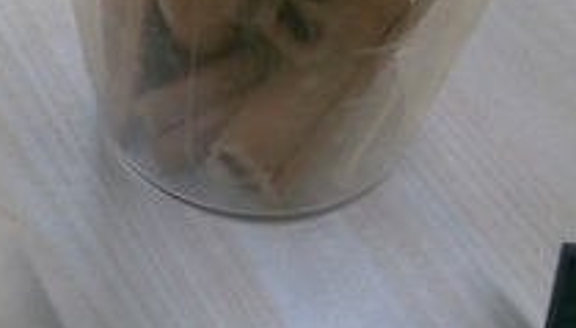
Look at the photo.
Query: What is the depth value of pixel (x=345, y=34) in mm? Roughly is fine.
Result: 81 mm.
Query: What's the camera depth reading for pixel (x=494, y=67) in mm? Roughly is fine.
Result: 136 mm.
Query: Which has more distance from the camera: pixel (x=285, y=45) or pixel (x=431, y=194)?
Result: Pixel (x=431, y=194).
